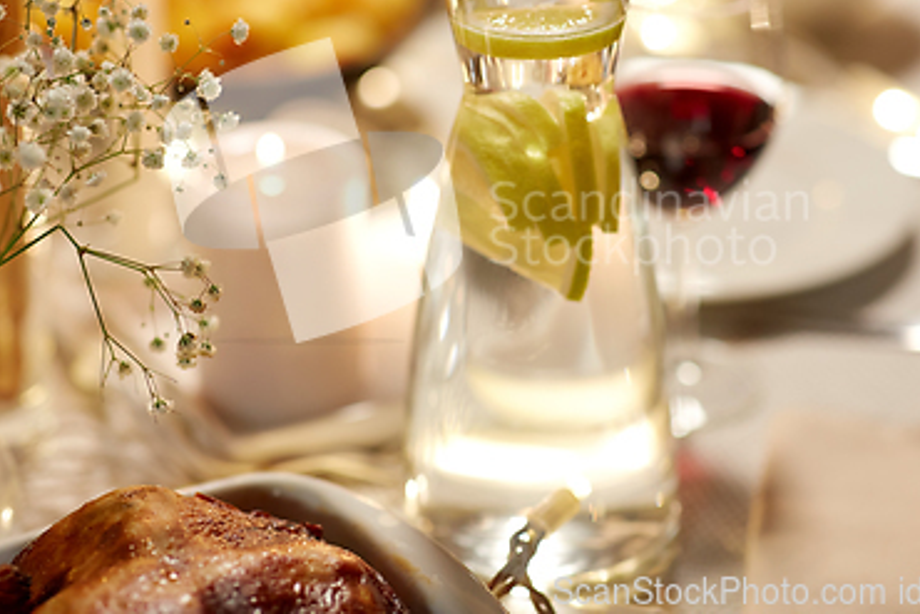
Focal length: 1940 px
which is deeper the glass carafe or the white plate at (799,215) The white plate.
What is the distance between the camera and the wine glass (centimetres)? Somewhere near 84.8 cm.
